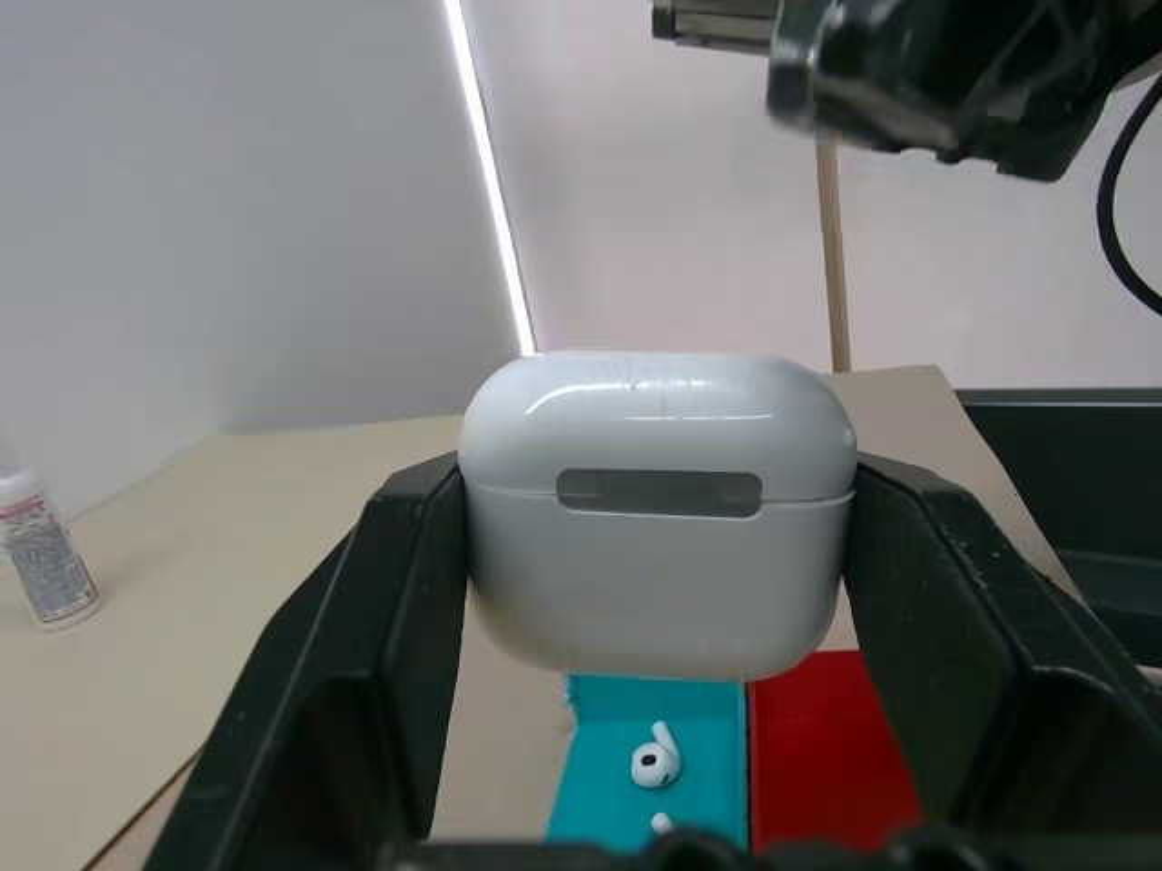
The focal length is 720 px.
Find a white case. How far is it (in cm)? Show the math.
Position in the image: (658, 508)
Edges: (469, 508), (844, 521)
Span in the image = √((844 − 469)² + (521 − 508)²) = 375 px
True span ≈ 4.6 cm
Depth = focal length × true span ÷ span in the image = 720 × 4.6 ÷ 375 = 8.8 cm
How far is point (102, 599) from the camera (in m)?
0.497
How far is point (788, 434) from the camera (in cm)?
8.2
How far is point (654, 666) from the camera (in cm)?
9.4
